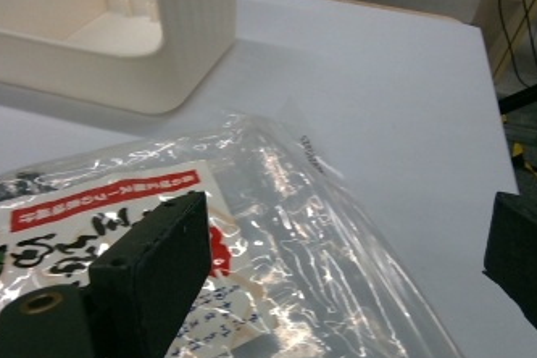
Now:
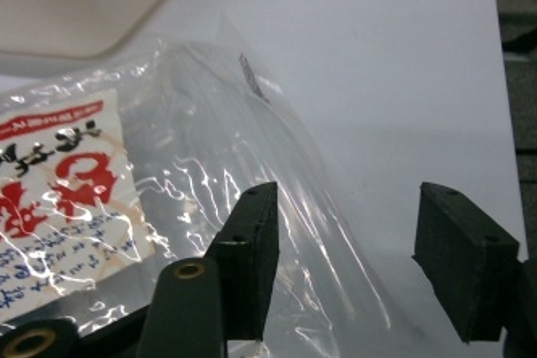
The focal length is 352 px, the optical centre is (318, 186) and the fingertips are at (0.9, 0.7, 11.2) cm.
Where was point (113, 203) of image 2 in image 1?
[233, 277]
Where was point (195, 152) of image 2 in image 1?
[294, 232]
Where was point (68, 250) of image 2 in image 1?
[200, 319]
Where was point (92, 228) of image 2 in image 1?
[218, 299]
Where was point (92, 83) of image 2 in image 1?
[182, 151]
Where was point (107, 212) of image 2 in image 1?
[228, 284]
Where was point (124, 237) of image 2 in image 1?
[250, 310]
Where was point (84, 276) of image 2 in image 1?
[219, 344]
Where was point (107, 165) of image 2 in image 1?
[220, 239]
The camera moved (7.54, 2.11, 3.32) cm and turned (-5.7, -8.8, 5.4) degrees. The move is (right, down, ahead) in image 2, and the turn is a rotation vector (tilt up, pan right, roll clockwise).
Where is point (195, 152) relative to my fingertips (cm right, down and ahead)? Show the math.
In image 1: (294, 232)
Lens distortion: small
Corrected for the turn = (294, 232) rotated by (5.7, 8.8, -5.4) degrees = (351, 196)
Parallax in x = 351 - 195 = 156 px
Pixels from centre = 351 - 318 = 33 px
Depth = (focal length * move right - pixels from centre * move ahead) / parallax = (352 * 7.54 - 33 * 3.32) / 156 = (2654.08 - 109.56) / 156 = 2544.52 / 156 = 16.3 cm
Right of the camera = (x - centre x) * depth / focal length = (195 - 318) * 16.3 / 352 = -5.7 cm
Down from the camera = (y - centre y) * depth / focal length = (152 - 186) * 16.3 / 352 = -1.6 cm
Offset = (right, down, depth) - fingertips = (-5.7, -1.6, 16.3) - (0.9, 0.7, 11.2) = (-6.6, -2.3, 5.1) cm
Would the fingertips close on that exact spot? no
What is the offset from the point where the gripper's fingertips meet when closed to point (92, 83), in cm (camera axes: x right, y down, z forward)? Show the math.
In image 1: (182, 151)
Lens distortion: small
Corrected for the turn = (182, 151) rotated by (5.7, 8.8, -5.4) degrees = (236, 128)
Parallax in x = 236 - 92 = 144 px
Pixels from centre = 236 - 318 = -82 px
Depth = (focal length * move right - pixels from centre * move ahead) / parallax = (352 * 7.54 - (-82) * 3.32) / 144 = (2654.08 - (-272.24)) / 144 = 2926.32 / 144 = 20.3 cm
Right of the camera: about -13.2 cm
Down from the camera: about -6.1 cm
Offset = (right, down, depth) - fingertips = (-13.2, -6.1, 20.3) - (0.9, 0.7, 11.2) = (-14.1, -6.8, 9.1) cm
Would the fingertips close on that exact spot? no
